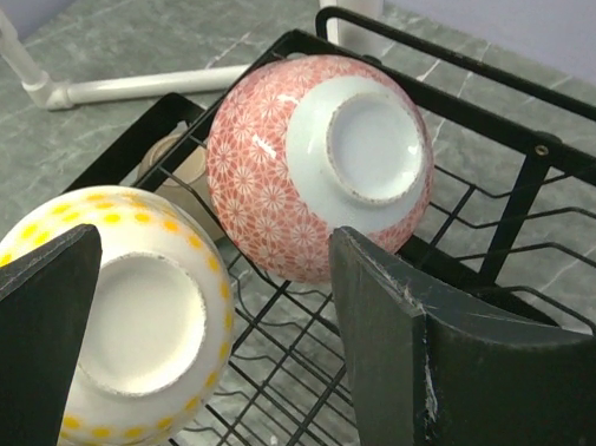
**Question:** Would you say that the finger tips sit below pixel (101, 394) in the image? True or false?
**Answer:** False.

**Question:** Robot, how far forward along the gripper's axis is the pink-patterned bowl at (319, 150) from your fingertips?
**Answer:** 5.9 cm ahead.

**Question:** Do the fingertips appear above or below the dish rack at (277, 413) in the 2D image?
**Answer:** The fingertips appear above the dish rack at (277, 413) in the 2D image.

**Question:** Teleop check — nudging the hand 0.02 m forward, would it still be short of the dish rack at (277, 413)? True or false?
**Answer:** True.

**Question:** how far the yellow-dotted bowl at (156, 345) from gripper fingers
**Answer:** Around 6.9 cm, I'd say.

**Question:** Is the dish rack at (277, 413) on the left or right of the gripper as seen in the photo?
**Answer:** Hmm, right.

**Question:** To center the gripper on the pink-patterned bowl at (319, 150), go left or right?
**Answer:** The answer is right.

